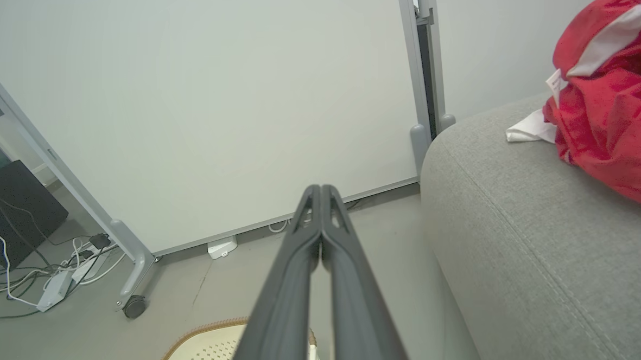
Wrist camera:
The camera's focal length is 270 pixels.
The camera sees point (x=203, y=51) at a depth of 23.2 inches.
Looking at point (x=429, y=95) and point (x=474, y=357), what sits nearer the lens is point (x=474, y=357).
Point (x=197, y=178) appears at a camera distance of 29.8 inches.
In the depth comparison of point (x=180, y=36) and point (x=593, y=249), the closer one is point (x=593, y=249).
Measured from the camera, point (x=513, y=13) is 22.6 inches away.
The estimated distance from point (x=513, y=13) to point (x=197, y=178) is 34.9 inches.
